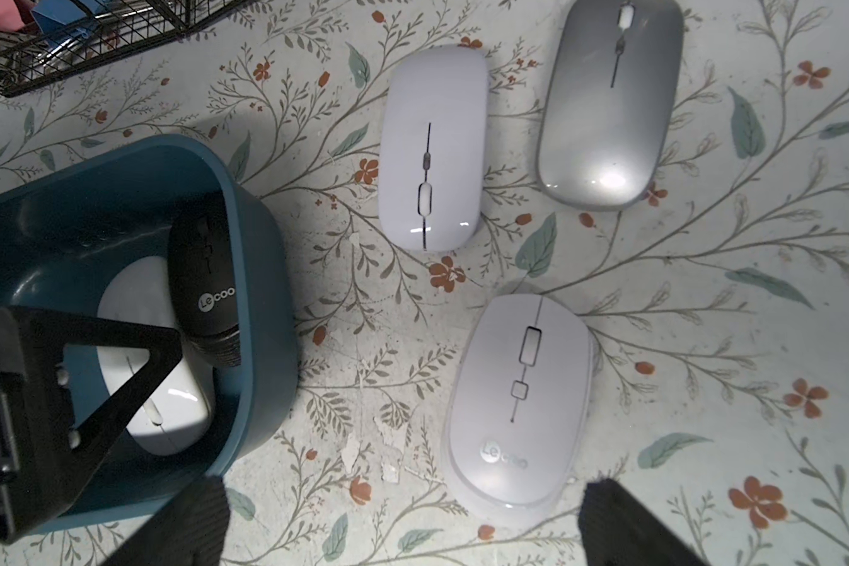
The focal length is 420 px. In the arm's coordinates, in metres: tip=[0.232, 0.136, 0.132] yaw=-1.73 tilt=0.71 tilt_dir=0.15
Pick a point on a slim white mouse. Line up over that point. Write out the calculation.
Slim white mouse: at (520, 396)
Where the gripper would land: (468, 429)
Offset right in the picture ~ 0.023 m
Offset up in the picture ~ 0.014 m
Picture right, in the arm's axes = (cos(yaw), sin(yaw)) = (cos(-1.73), sin(-1.73)) = (-0.159, -0.987)
Picture up, in the arm's axes = (-sin(yaw), cos(yaw)) = (0.987, -0.159)
Move = offset right * picture right + offset up * picture up = 0.023 * (-0.159, -0.987) + 0.014 * (0.987, -0.159) = (0.010, -0.025) m
New position = tip + move = (0.232, 0.136) + (0.010, -0.025) = (0.242, 0.111) m
Length of the move = sqrt(0.010**2 + (-0.025)**2) = 0.027 m
Lined up before the move (within 0.02 m)? 0.027 >= 0.02, so no
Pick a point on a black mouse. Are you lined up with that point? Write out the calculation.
Black mouse: at (201, 252)
Where the gripper would land: (468, 429)
Offset right in the picture ~ -0.150 m
Offset up in the picture ~ 0.083 m
Picture right, in the arm's axes = (cos(yaw), sin(yaw)) = (cos(-1.73), sin(-1.73)) = (-0.159, -0.987)
Picture up, in the arm's axes = (-sin(yaw), cos(yaw)) = (0.987, -0.159)
Move = offset right * picture right + offset up * picture up = -0.150 * (-0.159, -0.987) + 0.083 * (0.987, -0.159) = (0.106, 0.135) m
New position = tip + move = (0.232, 0.136) + (0.106, 0.135) = (0.338, 0.271) m
Length of the move = sqrt(0.106**2 + 0.135**2) = 0.172 m
Lined up (within 0.02 m)? 0.172 >= 0.02, so no
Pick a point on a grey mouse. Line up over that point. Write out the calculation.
Grey mouse: at (609, 107)
Where the gripper would land: (468, 429)
Offset right in the picture ~ 0.070 m
Offset up in the picture ~ 0.140 m
Picture right, in the arm's axes = (cos(yaw), sin(yaw)) = (cos(-1.73), sin(-1.73)) = (-0.159, -0.987)
Picture up, in the arm's axes = (-sin(yaw), cos(yaw)) = (0.987, -0.159)
Move = offset right * picture right + offset up * picture up = 0.070 * (-0.159, -0.987) + 0.140 * (0.987, -0.159) = (0.127, -0.091) m
New position = tip + move = (0.232, 0.136) + (0.127, -0.091) = (0.359, 0.045) m
Length of the move = sqrt(0.127**2 + (-0.091)**2) = 0.156 m
Lined up before the move (within 0.02 m)? 0.156 >= 0.02, so no
